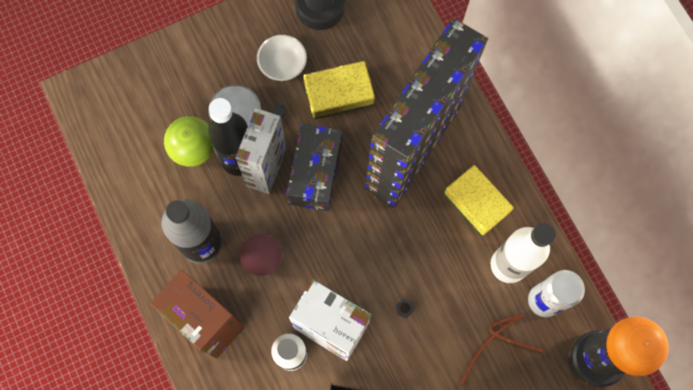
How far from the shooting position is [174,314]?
3.744ft

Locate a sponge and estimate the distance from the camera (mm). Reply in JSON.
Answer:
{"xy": [478, 200], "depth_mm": 1325}

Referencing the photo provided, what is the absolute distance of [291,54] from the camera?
1421 millimetres

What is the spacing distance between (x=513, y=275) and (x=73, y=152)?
0.736 m

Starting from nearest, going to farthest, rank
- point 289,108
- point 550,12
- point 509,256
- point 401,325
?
point 509,256, point 401,325, point 289,108, point 550,12

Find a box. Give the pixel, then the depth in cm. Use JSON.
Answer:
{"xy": [315, 167], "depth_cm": 130.6}

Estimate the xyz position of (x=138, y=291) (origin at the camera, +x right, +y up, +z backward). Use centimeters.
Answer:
(-32.9, -15.2, -131.8)

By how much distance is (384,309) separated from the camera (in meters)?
1.315

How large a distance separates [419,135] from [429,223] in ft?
0.937

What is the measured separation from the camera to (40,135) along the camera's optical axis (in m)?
2.063

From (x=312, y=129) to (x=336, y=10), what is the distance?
229 mm

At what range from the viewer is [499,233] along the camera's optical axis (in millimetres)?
1350

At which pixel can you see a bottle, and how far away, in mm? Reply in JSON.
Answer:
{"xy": [227, 134], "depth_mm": 1205}

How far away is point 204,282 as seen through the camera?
1.323 m

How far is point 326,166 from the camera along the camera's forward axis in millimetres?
1306

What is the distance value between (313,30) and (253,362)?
1.867ft

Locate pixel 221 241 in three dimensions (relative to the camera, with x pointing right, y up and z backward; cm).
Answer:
(-19.9, -7.5, -133.0)

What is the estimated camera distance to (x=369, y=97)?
4.490 feet

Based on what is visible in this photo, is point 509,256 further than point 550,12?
No

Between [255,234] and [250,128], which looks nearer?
[250,128]
